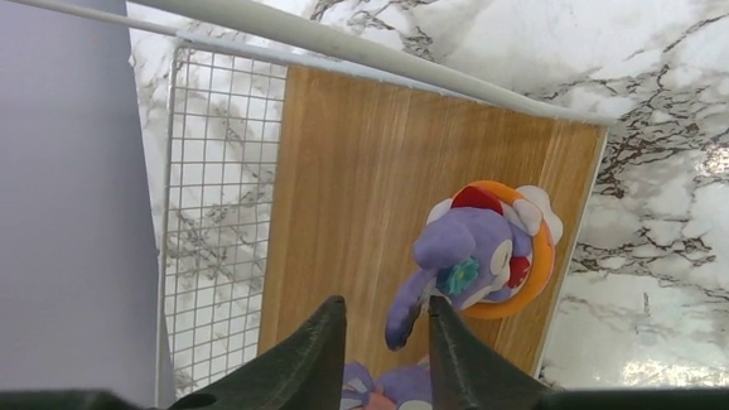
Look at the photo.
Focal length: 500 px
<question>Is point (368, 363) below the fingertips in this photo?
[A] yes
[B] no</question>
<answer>[A] yes</answer>
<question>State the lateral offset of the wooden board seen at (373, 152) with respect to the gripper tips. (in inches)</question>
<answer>0.4 inches to the left</answer>
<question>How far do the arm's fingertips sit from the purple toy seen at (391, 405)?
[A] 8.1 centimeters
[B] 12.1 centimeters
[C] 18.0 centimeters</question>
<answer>[A] 8.1 centimeters</answer>
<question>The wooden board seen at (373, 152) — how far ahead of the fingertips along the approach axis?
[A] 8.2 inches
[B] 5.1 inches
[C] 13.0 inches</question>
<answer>[B] 5.1 inches</answer>
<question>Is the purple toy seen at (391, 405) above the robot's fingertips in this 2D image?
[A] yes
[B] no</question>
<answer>[B] no</answer>
